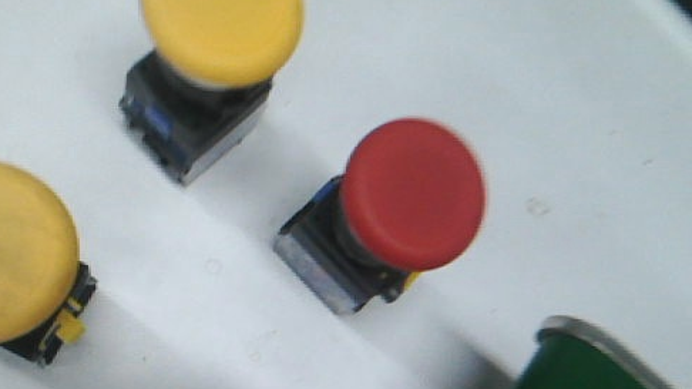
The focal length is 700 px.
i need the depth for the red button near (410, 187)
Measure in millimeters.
It's 171 mm away.
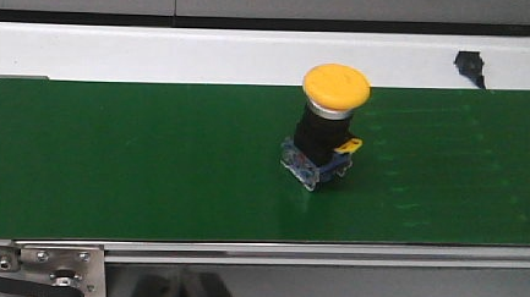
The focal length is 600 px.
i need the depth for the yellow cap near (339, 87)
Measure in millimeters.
It's 342 mm away.
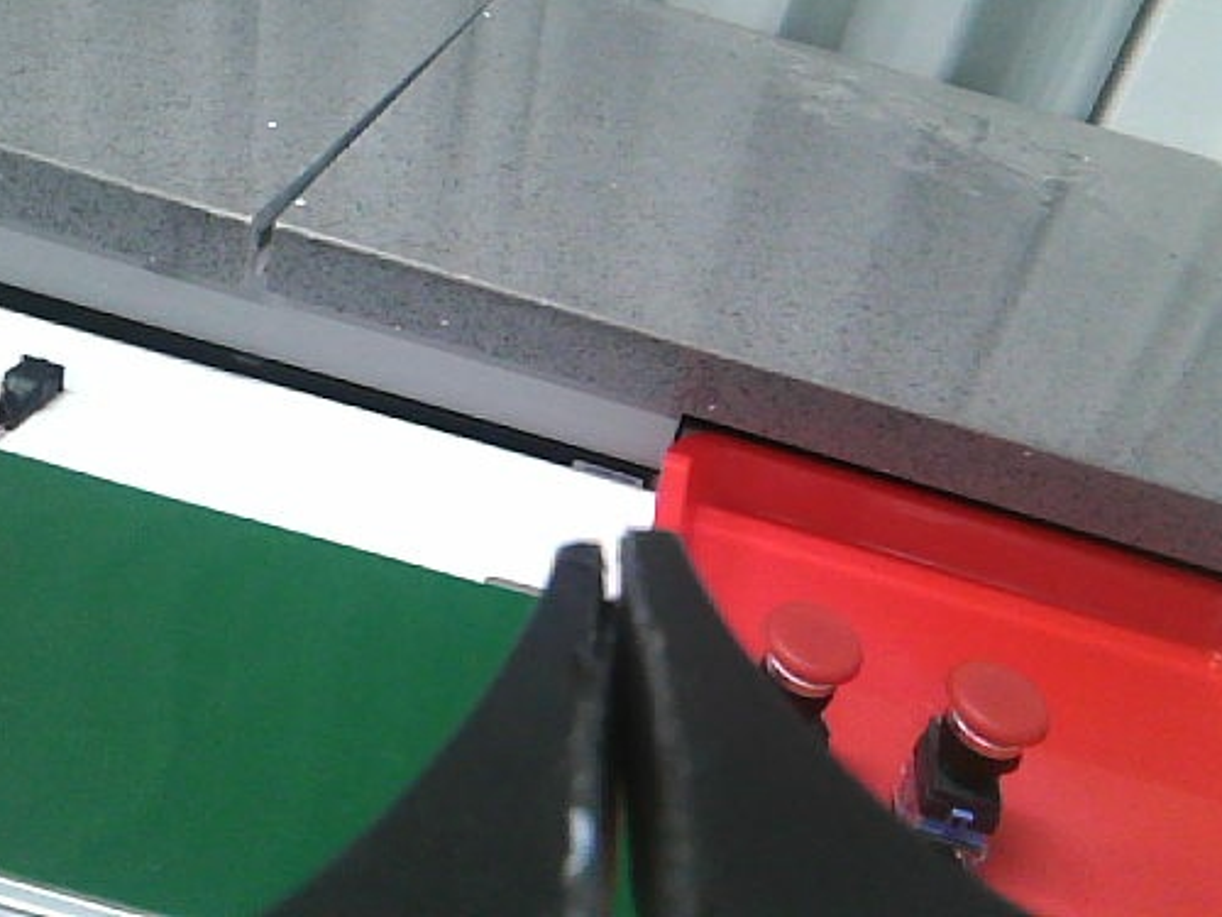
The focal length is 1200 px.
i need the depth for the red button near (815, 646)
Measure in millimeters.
It's 435 mm away.
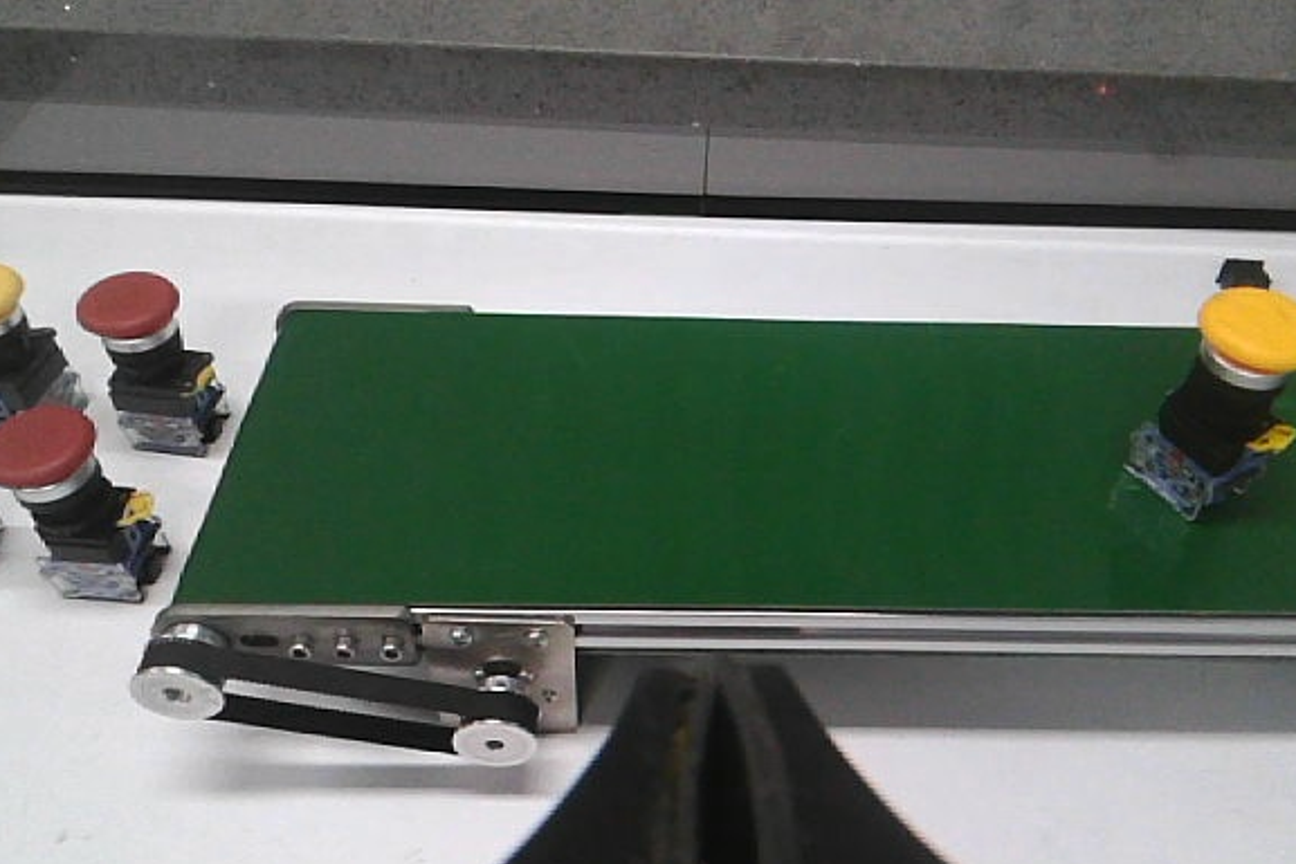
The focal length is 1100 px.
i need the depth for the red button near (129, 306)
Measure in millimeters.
It's 435 mm away.
